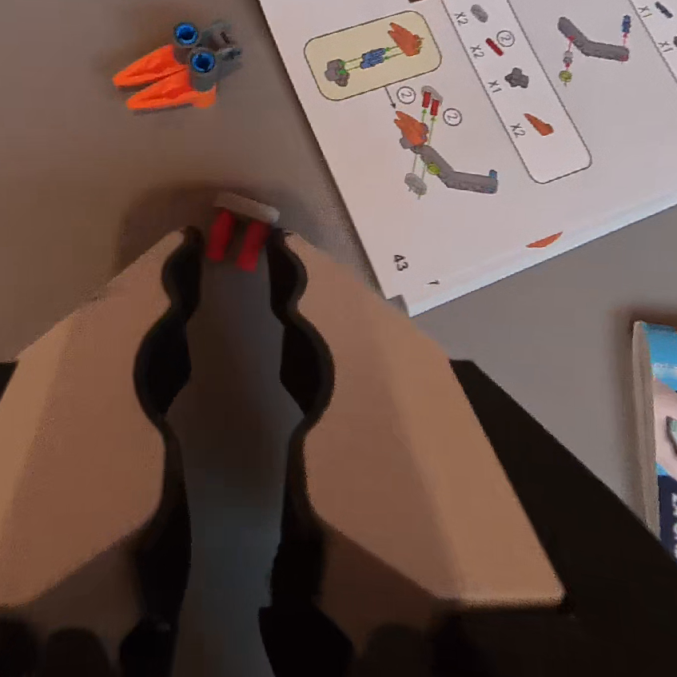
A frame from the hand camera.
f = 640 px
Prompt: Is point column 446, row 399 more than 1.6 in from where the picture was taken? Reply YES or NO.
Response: YES.

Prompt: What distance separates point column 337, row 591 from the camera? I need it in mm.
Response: 75 mm.

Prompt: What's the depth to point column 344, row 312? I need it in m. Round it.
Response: 0.11 m.

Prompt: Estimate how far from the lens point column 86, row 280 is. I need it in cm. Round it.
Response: 14 cm.

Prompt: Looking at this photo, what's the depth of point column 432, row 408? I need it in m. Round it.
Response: 0.09 m.

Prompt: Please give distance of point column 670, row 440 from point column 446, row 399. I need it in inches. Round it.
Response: 4 in.

